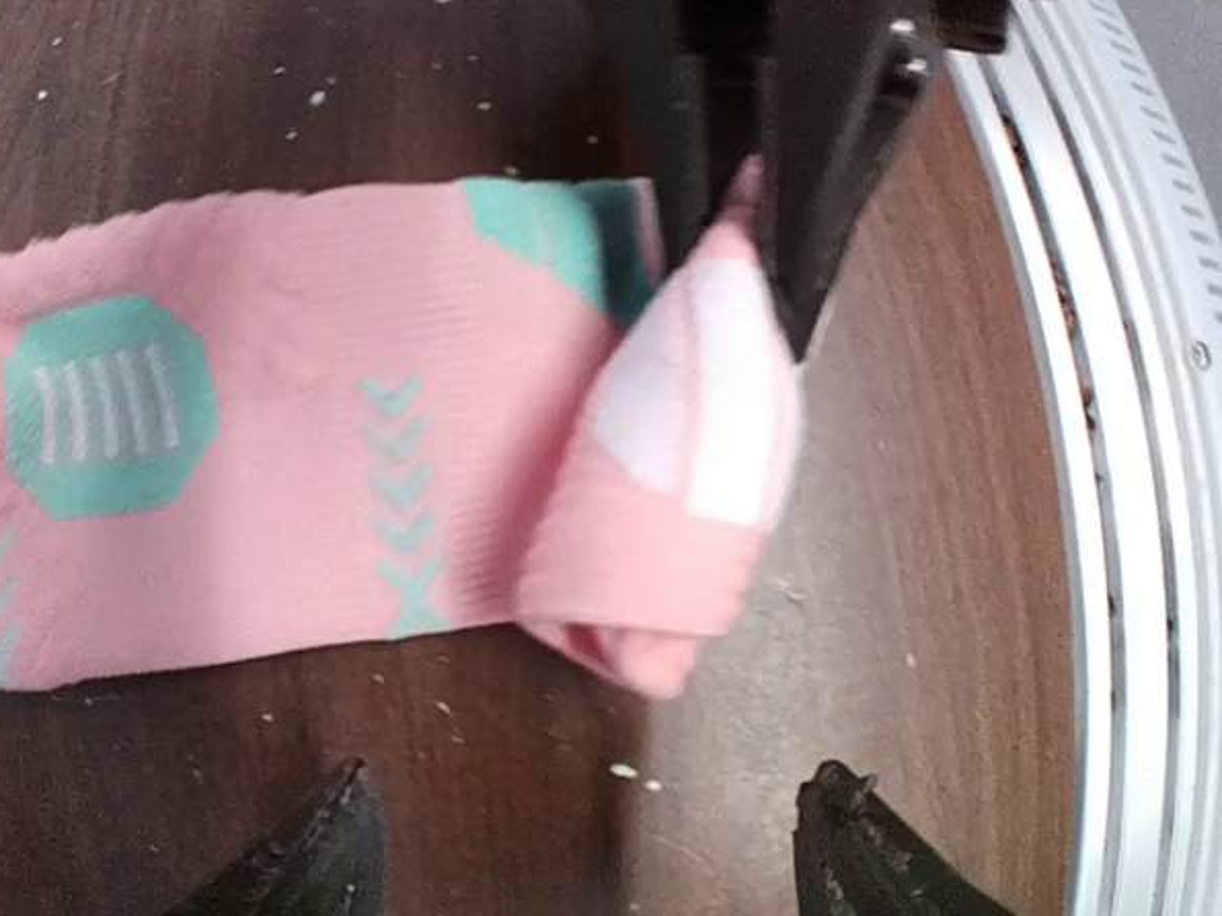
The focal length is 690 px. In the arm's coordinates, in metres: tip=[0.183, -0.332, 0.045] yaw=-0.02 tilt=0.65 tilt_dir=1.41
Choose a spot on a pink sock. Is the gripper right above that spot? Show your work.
Pink sock: pixel (278, 463)
Spot straight below the gripper: (570, 747)
Gap right in the picture ≈ -0.055 m
Gap up in the picture ≈ 0.054 m
Picture right, in the arm's axes = (cos(yaw), sin(yaw)) = (cos(-0.02), sin(-0.02)) = (1.000, -0.020)
Picture up, in the arm's axes = (-sin(yaw), cos(yaw)) = (0.020, 1.000)
Move = gap right * picture right + gap up * picture up = -0.055 * (1.000, -0.020) + 0.054 * (0.020, 1.000) = (-0.054, 0.055) m
Target = tip + move = (0.183, -0.332) + (-0.054, 0.055) = (0.129, -0.277) m
Distance to move = sqrt((-0.054)^2 + 0.055^2) = 0.077 m
Lined up (within 0.02 m)? 0.077 >= 0.02, so no
